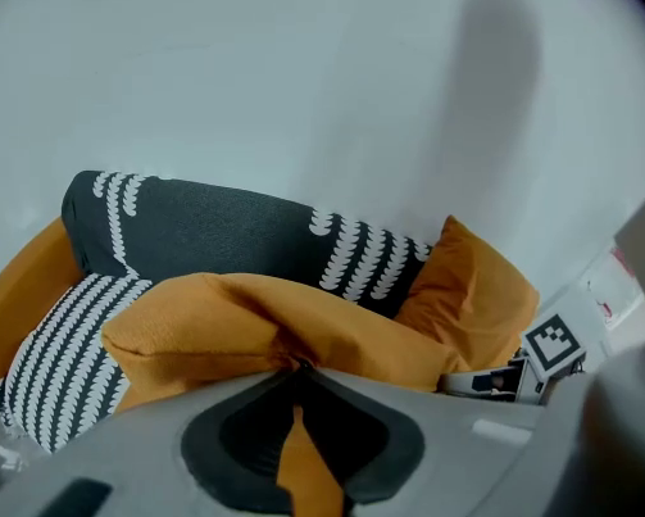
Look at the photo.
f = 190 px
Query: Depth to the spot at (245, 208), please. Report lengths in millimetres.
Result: Depth: 396 mm.
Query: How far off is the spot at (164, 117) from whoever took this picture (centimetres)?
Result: It's 29.1 cm away.
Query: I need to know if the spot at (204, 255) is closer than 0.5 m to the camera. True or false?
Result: True.
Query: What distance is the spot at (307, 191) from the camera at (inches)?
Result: I'd say 16.7 in.
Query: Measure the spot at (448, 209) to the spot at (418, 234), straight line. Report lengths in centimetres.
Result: My estimate is 9.5 cm.
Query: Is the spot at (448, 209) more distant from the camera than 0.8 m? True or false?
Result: False.
